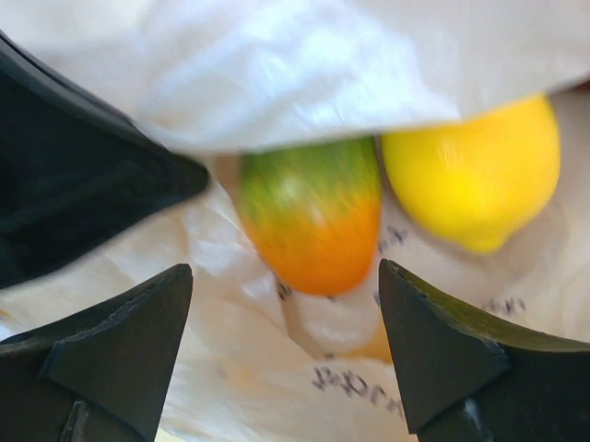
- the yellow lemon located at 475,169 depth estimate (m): 0.137
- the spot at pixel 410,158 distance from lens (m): 0.151
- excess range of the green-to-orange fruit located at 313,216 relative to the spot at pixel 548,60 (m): 0.034
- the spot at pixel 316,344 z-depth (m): 0.207
